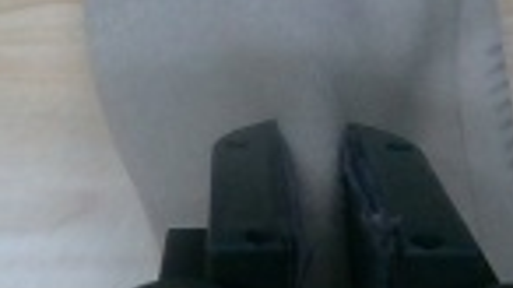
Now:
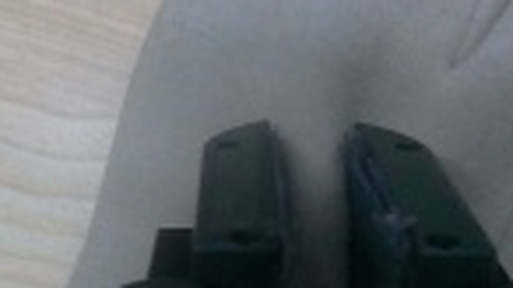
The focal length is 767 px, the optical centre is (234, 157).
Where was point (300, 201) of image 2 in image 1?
moved
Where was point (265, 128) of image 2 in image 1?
moved
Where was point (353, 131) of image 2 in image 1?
moved
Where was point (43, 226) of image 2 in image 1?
out of view
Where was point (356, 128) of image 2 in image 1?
moved
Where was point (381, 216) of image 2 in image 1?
on the gripper
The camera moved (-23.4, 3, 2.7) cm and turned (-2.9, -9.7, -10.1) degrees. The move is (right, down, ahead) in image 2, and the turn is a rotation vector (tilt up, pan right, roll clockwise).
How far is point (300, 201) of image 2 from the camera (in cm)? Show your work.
Same point in image 1: it moved, so can't triangulate
Depth by eye ≈ 9.8 cm
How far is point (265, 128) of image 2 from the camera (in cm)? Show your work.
Same point in image 1: it moved, so can't triangulate
Depth by eye ≈ 9.9 cm
